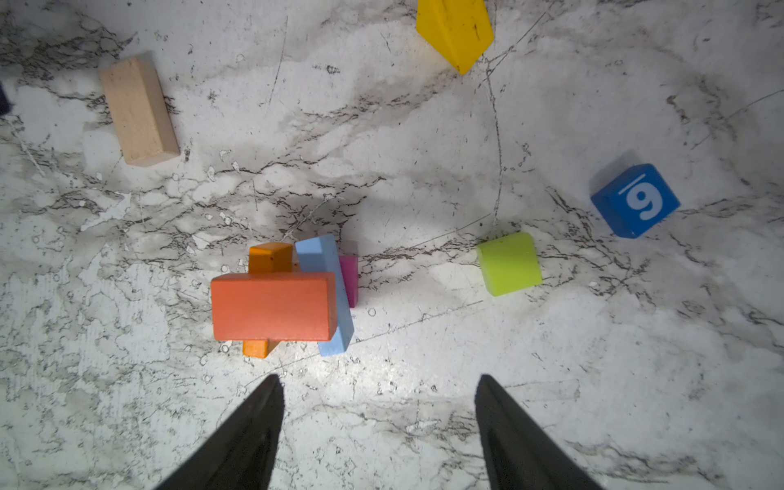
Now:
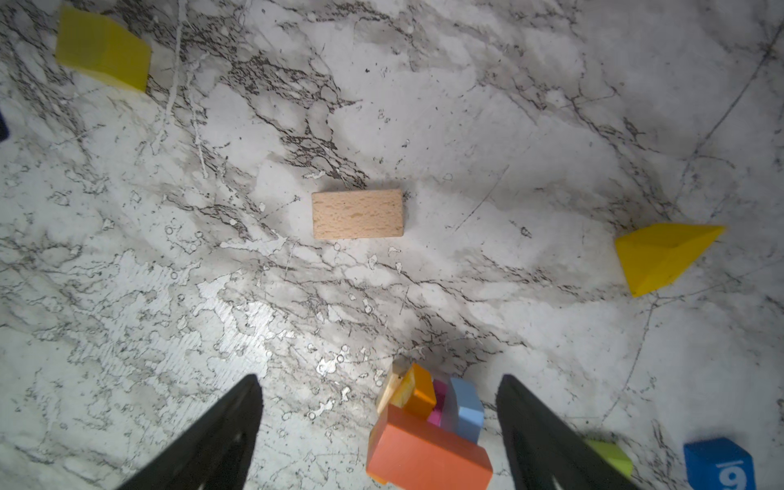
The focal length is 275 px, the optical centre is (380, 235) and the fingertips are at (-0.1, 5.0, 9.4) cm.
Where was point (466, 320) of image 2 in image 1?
[318, 184]
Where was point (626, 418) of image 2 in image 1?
[519, 199]
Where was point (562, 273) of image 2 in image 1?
[384, 90]
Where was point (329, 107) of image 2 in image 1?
[114, 55]
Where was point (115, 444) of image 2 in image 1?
[75, 459]
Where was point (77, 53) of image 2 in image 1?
out of view
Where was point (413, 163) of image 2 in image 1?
[205, 63]
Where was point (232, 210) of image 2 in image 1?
[77, 193]
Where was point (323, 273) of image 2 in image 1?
[175, 208]
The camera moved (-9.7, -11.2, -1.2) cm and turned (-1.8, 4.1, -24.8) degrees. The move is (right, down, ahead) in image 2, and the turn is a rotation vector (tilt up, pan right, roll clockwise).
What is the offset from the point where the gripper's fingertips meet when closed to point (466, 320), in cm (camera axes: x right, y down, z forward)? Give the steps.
Same point in image 1: (318, 184)
Lens distortion: small
Corrected for the turn = (318, 184) rotated by (1.8, -4.1, 24.8) degrees = (327, 148)
Parallax in y = 148 − 320 = -172 px
Pixels from centre = 148 − 235 = -87 px
Depth = (focal length × move down − pixels from centre × move ahead) / parallax = (275 × (-11.2) − (-87) × (-1.2)) / (-172) = (-3080 − 104.4) / (-172) = -3184.4 / (-172) = 18.5 cm
Right of the camera ≈ 5.8 cm
Down from the camera ≈ 5.3 cm
From the fingertips = (right, down, depth) − fingertips = (5.8, 5.3, 18.5) − (-0.1, 5.0, 9.4) = (5.9, 0.3, 9.1) cm
Between the fingers? no
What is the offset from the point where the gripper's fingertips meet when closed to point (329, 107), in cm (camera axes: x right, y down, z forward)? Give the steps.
Same point in image 1: (114, 55)
Lens distortion: small
Corrected for the turn = (114, 55) rotated by (1.8, -4.1, 24.8) degrees = (180, -79)
Parallax in y = -79 − 107 = -186 px
Pixels from centre = -79 − 235 = -314 px
Depth = (focal length × move down − pixels from centre × move ahead) / parallax = (275 × (-11.2) − (-314) × (-1.2)) / (-186) = (-3080 − 376.8) / (-186) = -3456.8 / (-186) = 18.6 cm
Right of the camera ≈ -3.4 cm
Down from the camera ≈ -8.1 cm
From the fingertips = (right, down, depth) − fingertips = (-3.4, -8.1, 18.6) − (-0.1, 5.0, 9.4) = (-3.3, -13.1, 9.2) cm
Between the fingers? no
